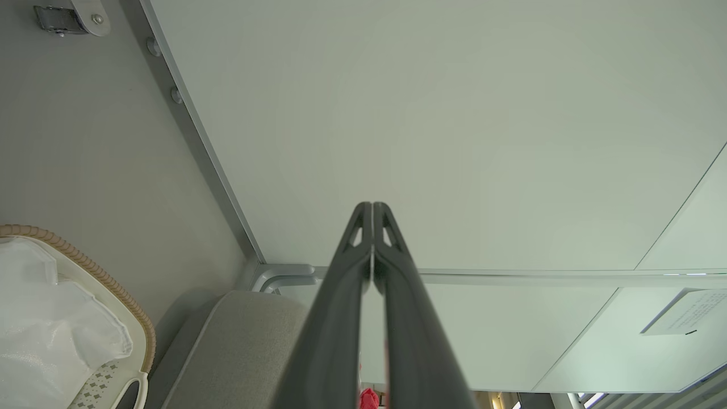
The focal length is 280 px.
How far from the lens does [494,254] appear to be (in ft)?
2.565

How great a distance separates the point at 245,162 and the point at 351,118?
11.34 inches

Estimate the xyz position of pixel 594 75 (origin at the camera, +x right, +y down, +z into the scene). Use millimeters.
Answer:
(406, -209, 472)

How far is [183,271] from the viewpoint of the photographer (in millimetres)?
647

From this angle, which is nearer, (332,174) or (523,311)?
(332,174)

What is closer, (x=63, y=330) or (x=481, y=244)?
(x=63, y=330)

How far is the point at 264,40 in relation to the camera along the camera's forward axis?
0.496 m

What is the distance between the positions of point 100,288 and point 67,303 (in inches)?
1.90

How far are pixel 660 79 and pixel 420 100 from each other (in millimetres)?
423

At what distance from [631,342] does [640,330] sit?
0.088m

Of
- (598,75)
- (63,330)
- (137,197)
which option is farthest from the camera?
(137,197)

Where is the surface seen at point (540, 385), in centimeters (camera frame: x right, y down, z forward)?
(83.7, 90.9, 126.0)

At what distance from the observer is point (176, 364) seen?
529 mm

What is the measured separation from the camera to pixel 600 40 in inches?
17.25

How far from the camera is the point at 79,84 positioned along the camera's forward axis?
425mm

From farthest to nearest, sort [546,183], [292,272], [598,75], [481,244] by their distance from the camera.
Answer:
[292,272] → [481,244] → [546,183] → [598,75]

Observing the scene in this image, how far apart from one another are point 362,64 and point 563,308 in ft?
3.231

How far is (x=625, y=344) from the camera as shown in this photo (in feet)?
3.240

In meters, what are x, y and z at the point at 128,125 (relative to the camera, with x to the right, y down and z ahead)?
(-0.454, -0.132, 0.514)

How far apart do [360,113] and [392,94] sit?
7.4 centimetres

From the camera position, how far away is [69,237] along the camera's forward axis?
1.345 feet

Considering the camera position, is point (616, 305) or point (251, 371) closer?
point (251, 371)

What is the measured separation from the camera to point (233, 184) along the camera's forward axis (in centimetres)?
71.0
